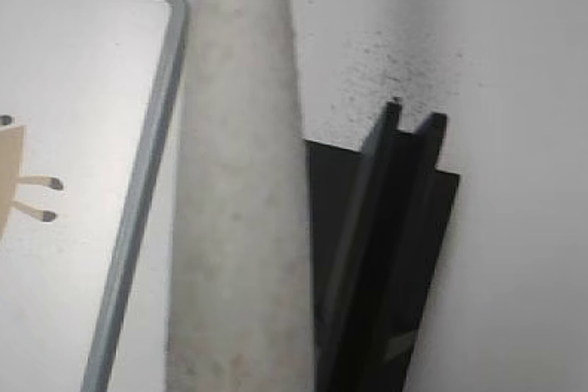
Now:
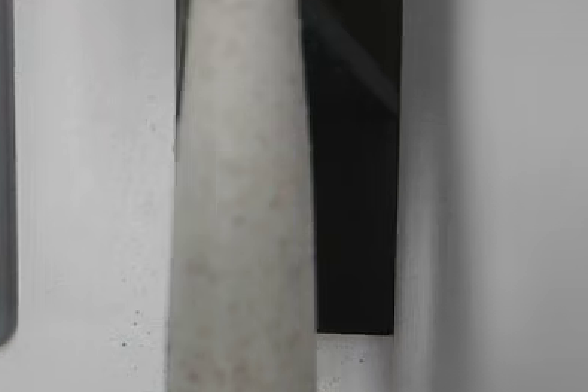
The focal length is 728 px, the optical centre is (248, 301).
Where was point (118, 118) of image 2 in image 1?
hidden
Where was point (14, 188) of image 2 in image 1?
[123, 326]
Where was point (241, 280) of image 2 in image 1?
moved
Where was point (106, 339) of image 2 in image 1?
out of view
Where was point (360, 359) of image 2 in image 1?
out of view
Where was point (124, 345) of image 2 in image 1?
out of view
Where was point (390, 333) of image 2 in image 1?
out of view
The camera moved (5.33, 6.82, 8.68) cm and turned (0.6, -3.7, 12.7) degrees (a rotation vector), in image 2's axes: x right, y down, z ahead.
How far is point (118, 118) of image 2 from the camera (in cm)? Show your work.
In image 1: hidden, so can't triangulate
Depth: about 26.4 cm
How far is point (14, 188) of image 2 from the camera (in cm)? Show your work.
In image 1: (123, 326)
Lens distortion: small
With the camera's turn undone = (123, 326) rotated by (-0.6, 3.7, -12.7) degrees = (180, 355)
Disparity in y = 355 - 188 = 167 px
Pixels from centre = 355 - 301 = 54 px
Depth = (focal length * move down - pixels from centre * move ahead) / disparity = (728 * 6.82 - 54 * 8.68) / 167 = (4964.96 - 468.72) / 167 = 4496.24 / 167 = 26.9 cm
